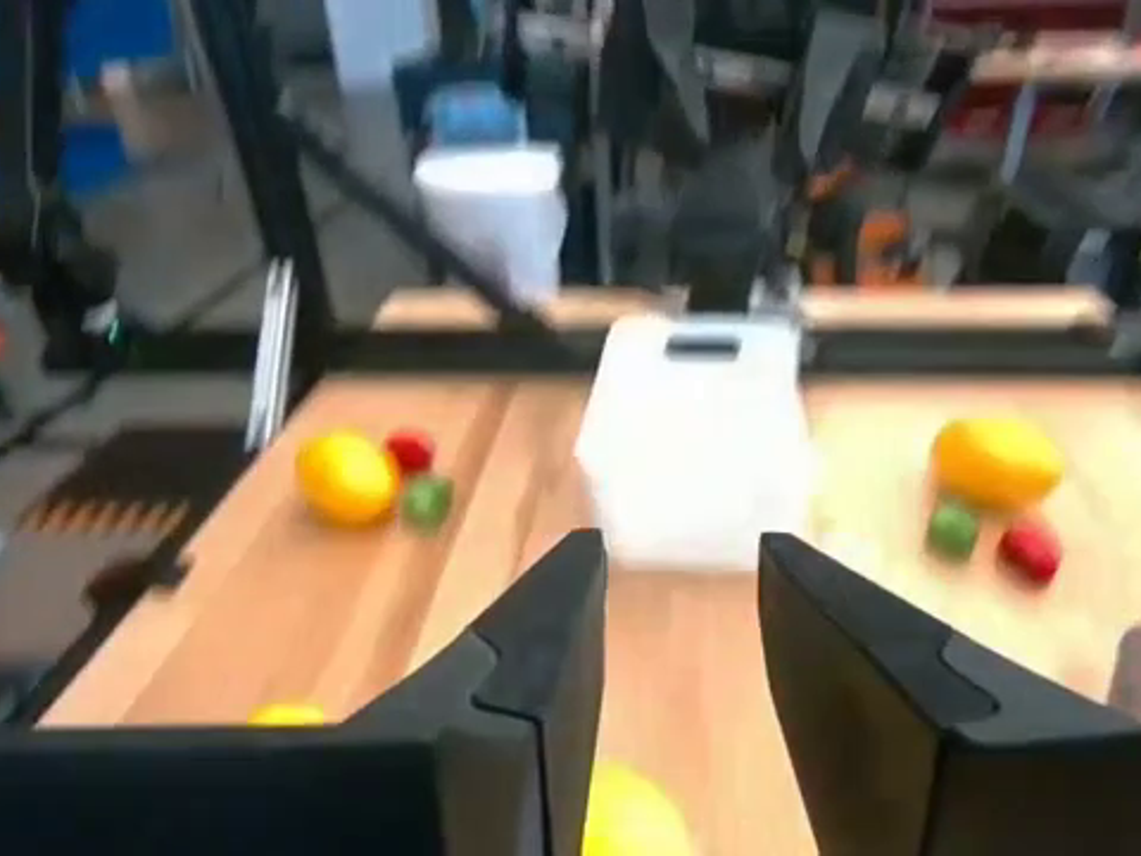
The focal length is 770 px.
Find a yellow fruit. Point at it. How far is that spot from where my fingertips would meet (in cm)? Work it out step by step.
Where the fingertips would meet: pixel (686, 564), depth ~ 10.9 cm
Yellow fruit: pixel (997, 460), depth ~ 48.7 cm
Forward = object depth - fingertip depth = 48.7 - 10.9 = 37.8 cm
Right of the fingertips ~ 23.5 cm
Down from the fingertips ~ -0.2 cm
Straight-line distance = sqrt(forward**2 + right**2 + down**2) = sqrt(37.8**2 + 23.5**2 + (-0.2)**2) = 44.5 cm
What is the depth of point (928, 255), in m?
2.230
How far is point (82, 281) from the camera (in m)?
0.670
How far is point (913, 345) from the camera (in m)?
0.682
